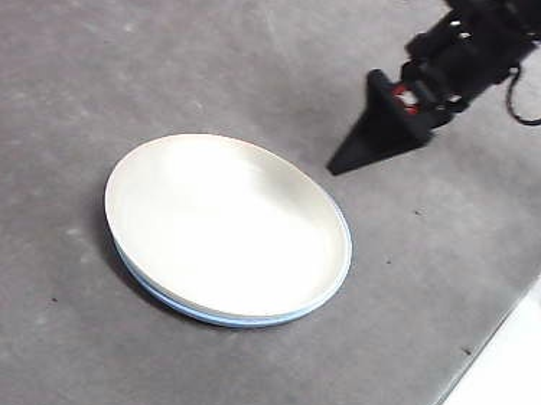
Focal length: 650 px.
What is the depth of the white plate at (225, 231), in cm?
51.9
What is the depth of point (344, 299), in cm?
55.2
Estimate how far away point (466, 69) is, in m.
0.509
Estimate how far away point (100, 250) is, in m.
0.520
